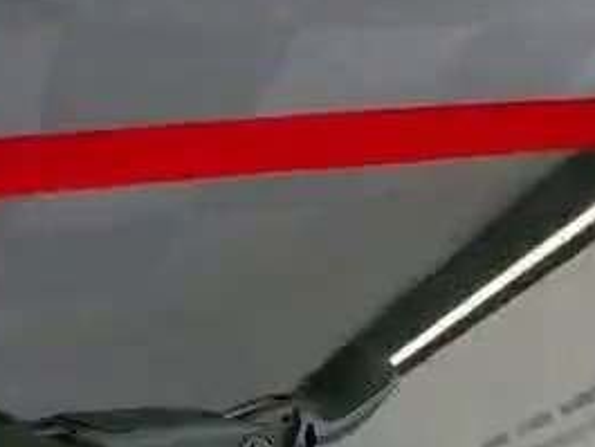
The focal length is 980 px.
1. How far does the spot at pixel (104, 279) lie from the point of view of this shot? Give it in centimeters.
320.0 centimeters.
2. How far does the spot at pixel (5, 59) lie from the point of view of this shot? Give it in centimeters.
201.4 centimeters.
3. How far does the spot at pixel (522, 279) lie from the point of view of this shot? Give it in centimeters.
378.7 centimeters.
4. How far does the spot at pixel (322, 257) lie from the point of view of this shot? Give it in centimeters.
363.4 centimeters.
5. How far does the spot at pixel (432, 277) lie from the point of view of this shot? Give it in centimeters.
433.2 centimeters.
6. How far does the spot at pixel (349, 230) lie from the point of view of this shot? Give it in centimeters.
347.9 centimeters.
